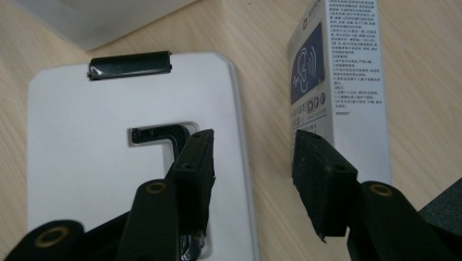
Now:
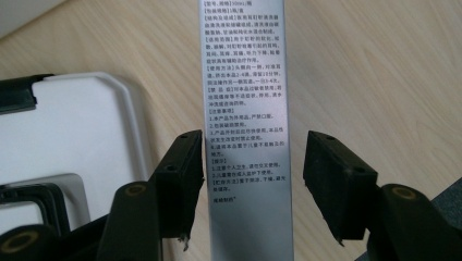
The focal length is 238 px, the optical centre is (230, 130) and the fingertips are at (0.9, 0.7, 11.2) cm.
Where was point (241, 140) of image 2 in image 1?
[353, 75]
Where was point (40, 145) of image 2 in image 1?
[171, 99]
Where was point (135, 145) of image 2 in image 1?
[238, 107]
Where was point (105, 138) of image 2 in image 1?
[220, 97]
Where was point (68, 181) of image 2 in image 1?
[189, 127]
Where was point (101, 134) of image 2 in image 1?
[218, 94]
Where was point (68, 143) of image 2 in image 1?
[192, 99]
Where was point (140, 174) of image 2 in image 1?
[240, 131]
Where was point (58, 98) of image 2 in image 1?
[187, 66]
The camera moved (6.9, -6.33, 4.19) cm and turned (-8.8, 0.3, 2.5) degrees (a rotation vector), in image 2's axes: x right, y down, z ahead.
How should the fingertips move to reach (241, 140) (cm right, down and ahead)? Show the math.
In image 1: (353, 75)
Lens distortion: small
Without the rotation = (353, 75) rotated by (8.8, -0.3, -2.5) degrees = (354, 29)
Parallax in x = 354 − 241 = 113 px
Pixels from centre = 354 − 230 = 124 px
Depth = (focal length × move right − pixels from centre × move ahead) ÷ parallax = (238 × 6.9 − 124 × 4.19) ÷ 113 = (1642.2 − 519.56) ÷ 113 = 1122.64 ÷ 113 = 9.9 cm
Right of the camera = (x − centre x) × depth ÷ focal length = (241 − 230) × 9.9 ÷ 238 = 0.5 cm
Down from the camera = (y − centre y) × depth ÷ focal length = (140 − 130) × 9.9 ÷ 238 = 0.4 cm
Offset = (right, down, depth) − fingertips = (0.5, 0.4, 9.9) − (0.9, 0.7, 11.2) = (-0.4, -0.3, -1.3) cm
Between the fingers? yes
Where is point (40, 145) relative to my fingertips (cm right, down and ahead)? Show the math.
In image 1: (171, 99)
Lens distortion: small
Without the rotation = (171, 99) rotated by (8.8, -0.3, -2.5) degrees = (166, 63)
Parallax in x = 166 − 40 = 126 px
Pixels from centre = 166 − 230 = -64 px
Depth = (focal length × move right − pixels from centre × move ahead) ÷ parallax = (238 × 6.9 − (-64) × 4.19) ÷ 126 = (1642.2 − (-268.16)) ÷ 126 = 1910.36 ÷ 126 = 15.2 cm
Right of the camera ≈ -12.3 cm
Down from the camera ≈ 1.0 cm
Offset = (right, down, depth) − fingertips = (-12.3, 1.0, 15.2) − (0.9, 0.7, 11.2) = (-13.2, 0.3, 4.0) cm
Between the fingers? no
